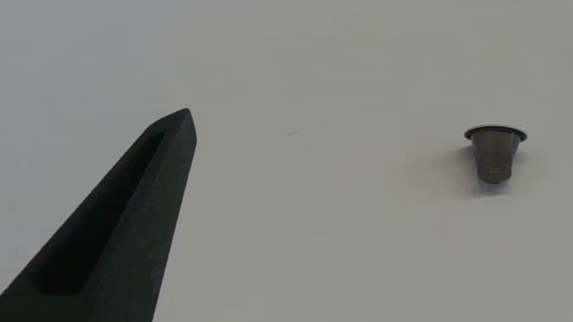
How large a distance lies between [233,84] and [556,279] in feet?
0.81

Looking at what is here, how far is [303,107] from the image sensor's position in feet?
1.19

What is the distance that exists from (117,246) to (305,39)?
0.33 metres

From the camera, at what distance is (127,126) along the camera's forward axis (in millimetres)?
388

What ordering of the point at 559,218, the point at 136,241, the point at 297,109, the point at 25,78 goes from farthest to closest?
the point at 25,78, the point at 297,109, the point at 559,218, the point at 136,241

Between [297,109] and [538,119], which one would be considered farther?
[297,109]

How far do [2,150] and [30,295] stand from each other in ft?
1.19

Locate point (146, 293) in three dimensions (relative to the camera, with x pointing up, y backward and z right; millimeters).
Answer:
(-23, -95, -23)

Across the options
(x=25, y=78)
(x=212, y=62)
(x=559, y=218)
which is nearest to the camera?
(x=559, y=218)

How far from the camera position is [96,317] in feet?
0.25

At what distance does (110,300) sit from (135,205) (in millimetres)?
18

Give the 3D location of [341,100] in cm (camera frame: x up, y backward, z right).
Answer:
(4.1, -35.8, 3.8)

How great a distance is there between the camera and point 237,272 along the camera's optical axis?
0.31 meters

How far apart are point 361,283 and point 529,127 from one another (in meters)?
0.14

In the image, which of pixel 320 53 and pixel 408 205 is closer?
pixel 408 205

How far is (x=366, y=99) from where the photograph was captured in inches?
13.92

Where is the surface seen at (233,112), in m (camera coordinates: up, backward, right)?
(0.033, -0.372, -0.035)

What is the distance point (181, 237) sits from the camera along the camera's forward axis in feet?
1.08

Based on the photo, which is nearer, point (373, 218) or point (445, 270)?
point (445, 270)

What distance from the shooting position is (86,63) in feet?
1.42

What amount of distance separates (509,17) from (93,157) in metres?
0.31

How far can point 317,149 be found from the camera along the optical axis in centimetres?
34.1

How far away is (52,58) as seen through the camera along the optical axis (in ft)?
1.46
